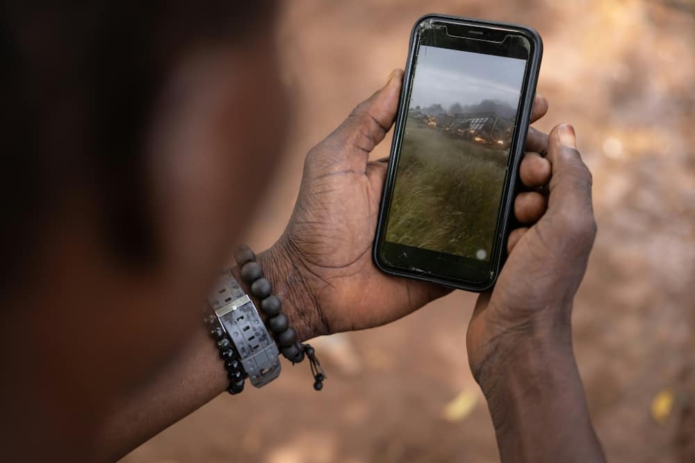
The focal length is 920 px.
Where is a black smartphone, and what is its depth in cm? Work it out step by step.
Position in the image: (456, 150)
Edge pixels: (434, 281), (481, 21)
Size in pixels = sqrt((481 - 434)**2 + (281 - 21)**2) = 264 px
True size ~ 15.0 cm
Depth = focal length * true size / size in pixels = 920 * 15.0 / 264 = 52.3 cm
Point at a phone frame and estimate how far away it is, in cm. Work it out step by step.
Position in the image: (512, 156)
Edge pixels: (431, 281), (495, 22)
Size in pixels = sqrt((495 - 431)**2 + (281 - 22)**2) = 267 px
True size ~ 14.9 cm
Depth = focal length * true size / size in pixels = 920 * 14.9 / 267 = 51.3 cm
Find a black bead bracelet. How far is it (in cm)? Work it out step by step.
Position in the image: (276, 314)
Edge pixels: (237, 249), (320, 389)
Size in pixels = sqrt((320 - 237)**2 + (389 - 249)**2) = 163 px
True size ~ 9.4 cm
Depth = focal length * true size / size in pixels = 920 * 9.4 / 163 = 53.1 cm
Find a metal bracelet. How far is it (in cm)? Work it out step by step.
Position in the image: (245, 330)
Edge pixels: (220, 277), (270, 380)
Size in pixels = sqrt((270 - 220)**2 + (380 - 277)**2) = 114 px
True size ~ 6.4 cm
Depth = focal length * true size / size in pixels = 920 * 6.4 / 114 = 51.6 cm
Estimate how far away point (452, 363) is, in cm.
70.1
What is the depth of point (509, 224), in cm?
51.9
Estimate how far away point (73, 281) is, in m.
0.269
